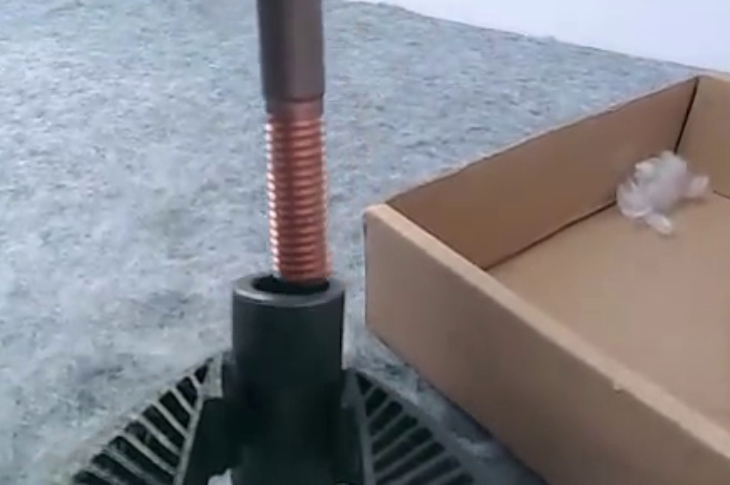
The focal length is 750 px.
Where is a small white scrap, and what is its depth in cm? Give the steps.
Pixel: (660, 181)
Edges: (632, 169), (676, 205)
Apparent span = sqrt((676 - 632)^2 + (205 - 169)^2) = 57 px
Actual span: about 1.9 cm
Distance = focal length * actual span / apparent span = 750 * 1.9 / 57 = 25.0 cm
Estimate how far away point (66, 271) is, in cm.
22.5
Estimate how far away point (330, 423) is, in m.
0.115
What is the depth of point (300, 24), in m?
0.106
